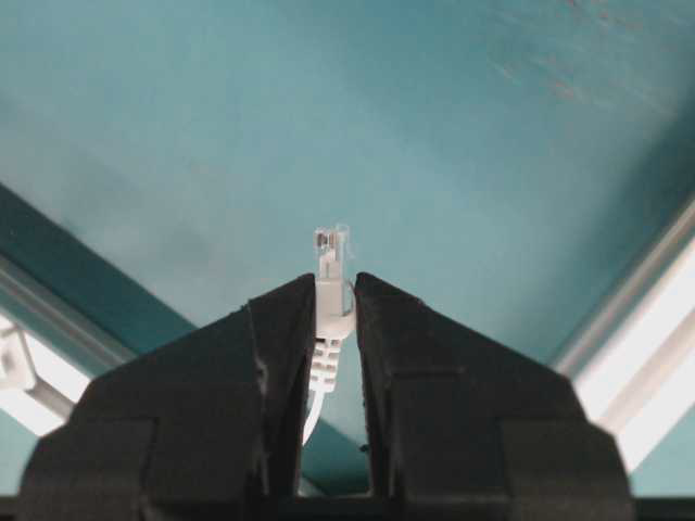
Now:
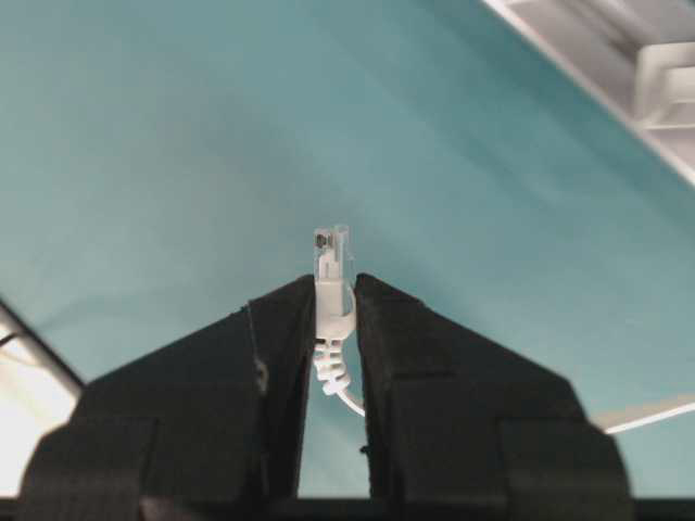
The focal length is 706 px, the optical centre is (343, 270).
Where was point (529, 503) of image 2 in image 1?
on the gripper
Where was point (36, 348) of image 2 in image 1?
out of view
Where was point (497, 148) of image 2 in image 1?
out of view
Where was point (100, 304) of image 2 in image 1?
out of view
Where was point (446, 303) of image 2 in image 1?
out of view
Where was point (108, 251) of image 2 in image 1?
out of view
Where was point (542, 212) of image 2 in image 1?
out of view
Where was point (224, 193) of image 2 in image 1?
out of view
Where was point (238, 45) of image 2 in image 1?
out of view
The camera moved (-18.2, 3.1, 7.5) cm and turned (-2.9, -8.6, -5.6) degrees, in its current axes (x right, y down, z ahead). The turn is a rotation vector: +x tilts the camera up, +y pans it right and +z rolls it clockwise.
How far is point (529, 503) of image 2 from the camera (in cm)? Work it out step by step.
In image 1: it moves with the camera, so can't triangulate
Depth by eye ≈ 6.8 cm
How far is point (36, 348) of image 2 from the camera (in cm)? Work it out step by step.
In image 1: out of view, so can't triangulate
Depth by eye ≈ 29.4 cm
